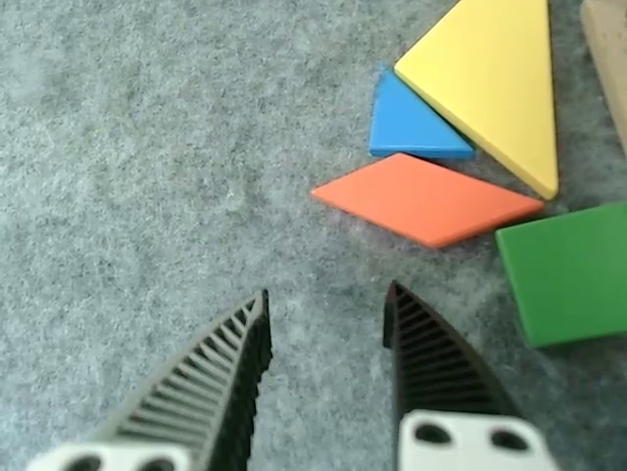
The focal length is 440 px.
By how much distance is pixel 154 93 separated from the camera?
7.46 inches

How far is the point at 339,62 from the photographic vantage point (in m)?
0.17

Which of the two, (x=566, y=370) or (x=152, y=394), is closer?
(x=152, y=394)

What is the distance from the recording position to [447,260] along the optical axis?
0.458 ft

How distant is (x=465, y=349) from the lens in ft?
0.32

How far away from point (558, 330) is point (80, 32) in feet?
0.75

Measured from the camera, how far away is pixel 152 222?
179mm

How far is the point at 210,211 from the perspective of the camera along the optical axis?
17.1 cm

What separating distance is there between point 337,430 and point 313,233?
0.07 meters

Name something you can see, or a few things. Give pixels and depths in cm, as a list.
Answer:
- orange parallelogram [426, 196]: 13.4 cm
- green square [573, 270]: 11.4 cm
- yellow triangle [495, 79]: 13.3 cm
- blue triangle [411, 122]: 14.2 cm

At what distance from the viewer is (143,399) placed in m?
0.09

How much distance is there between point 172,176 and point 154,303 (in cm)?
5.1

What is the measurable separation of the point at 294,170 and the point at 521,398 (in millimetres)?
102

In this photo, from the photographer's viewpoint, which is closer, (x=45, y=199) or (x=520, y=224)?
(x=520, y=224)

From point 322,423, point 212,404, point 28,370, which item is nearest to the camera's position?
point 212,404

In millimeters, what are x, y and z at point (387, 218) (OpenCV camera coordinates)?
(26, -4, 137)

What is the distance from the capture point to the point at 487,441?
0.238ft

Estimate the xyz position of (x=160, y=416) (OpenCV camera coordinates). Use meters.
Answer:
(-0.027, 0.034, 0.084)
